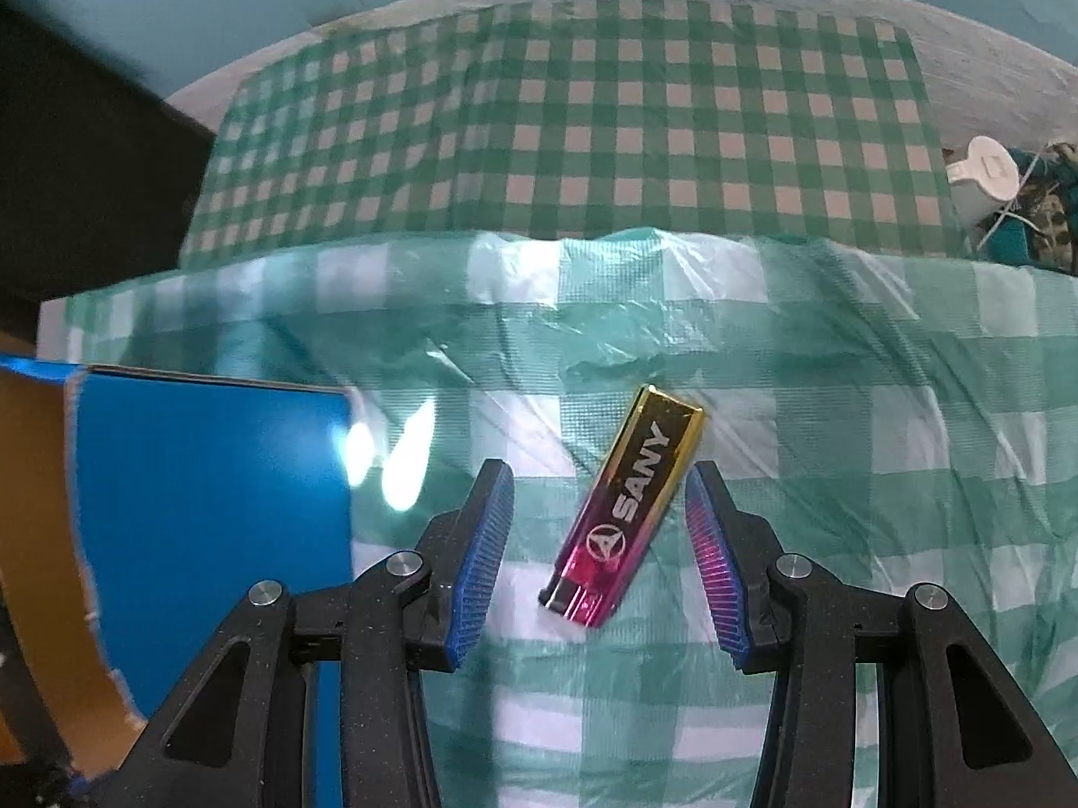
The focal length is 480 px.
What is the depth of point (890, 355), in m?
0.138
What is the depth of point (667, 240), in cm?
15.3
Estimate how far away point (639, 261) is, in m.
0.152
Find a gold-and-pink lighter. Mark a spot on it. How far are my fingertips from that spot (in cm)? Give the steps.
Where the fingertips would meet: at (602, 486), depth ~ 12.9 cm
Gold-and-pink lighter: at (627, 509), depth ~ 13.5 cm
Forward = object depth - fingertip depth = 13.5 - 12.9 = 0.6 cm
Right of the fingertips ~ 0.7 cm
Down from the fingertips ~ 0.9 cm
Distance = sqrt(forward**2 + right**2 + down**2) = sqrt(0.6**2 + 0.7**2 + 0.9**2) = 1.3 cm
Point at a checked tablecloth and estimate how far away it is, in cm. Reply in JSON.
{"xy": [970, 435], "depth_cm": 13.2}
